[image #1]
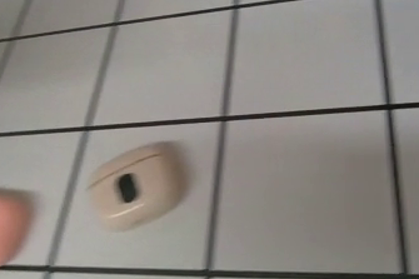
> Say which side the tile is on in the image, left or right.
Right
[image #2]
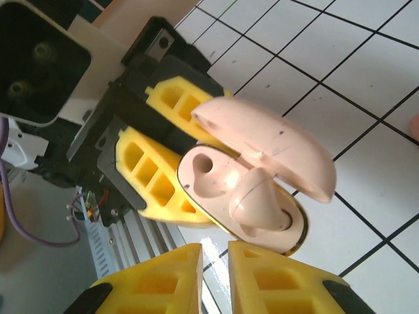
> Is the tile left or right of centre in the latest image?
Right
